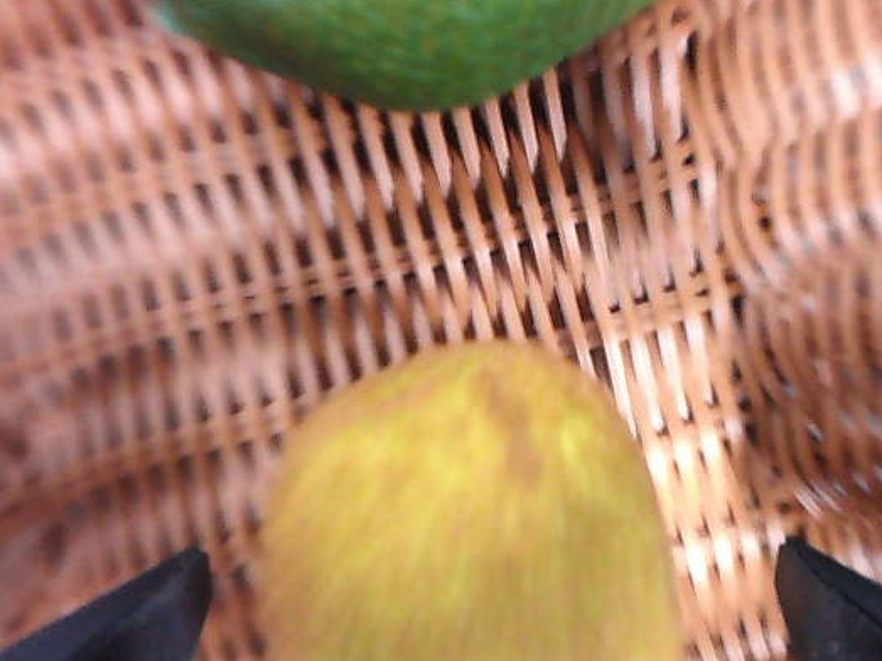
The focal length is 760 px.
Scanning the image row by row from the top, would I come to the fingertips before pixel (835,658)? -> yep
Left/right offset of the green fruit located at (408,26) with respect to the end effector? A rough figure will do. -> left by 1cm
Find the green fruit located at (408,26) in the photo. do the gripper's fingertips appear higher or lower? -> lower
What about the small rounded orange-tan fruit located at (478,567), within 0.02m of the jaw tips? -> nope
